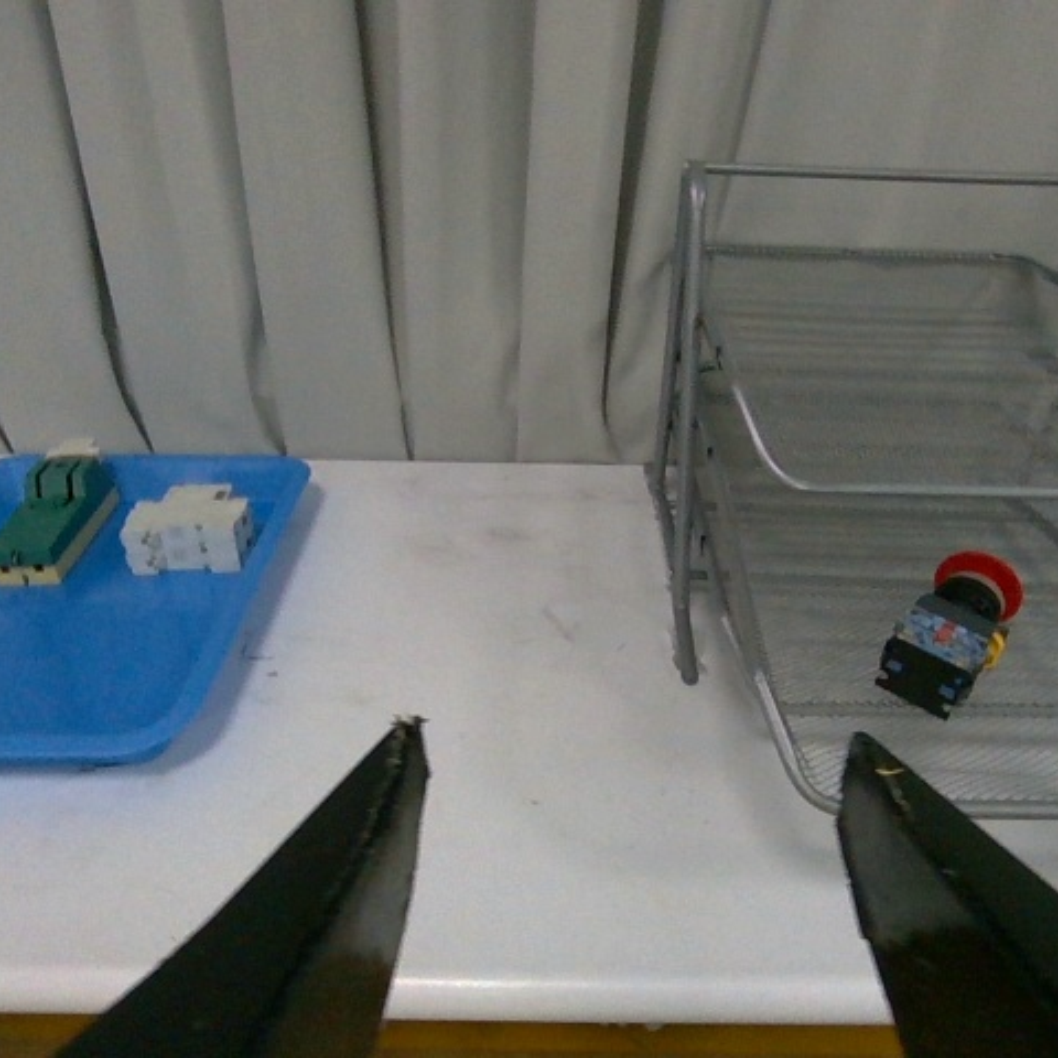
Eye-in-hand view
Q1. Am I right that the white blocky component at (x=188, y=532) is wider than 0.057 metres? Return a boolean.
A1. True

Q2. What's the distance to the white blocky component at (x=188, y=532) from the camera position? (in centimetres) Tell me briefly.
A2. The camera sees the white blocky component at (x=188, y=532) at a depth of 59.3 centimetres.

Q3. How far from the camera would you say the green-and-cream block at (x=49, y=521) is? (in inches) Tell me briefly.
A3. In camera coordinates, the green-and-cream block at (x=49, y=521) has a depth of 23.9 inches.

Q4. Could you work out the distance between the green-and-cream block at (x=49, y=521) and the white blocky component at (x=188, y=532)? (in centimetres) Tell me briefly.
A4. Straight-line distance, the green-and-cream block at (x=49, y=521) to the white blocky component at (x=188, y=532): 10.4 centimetres.

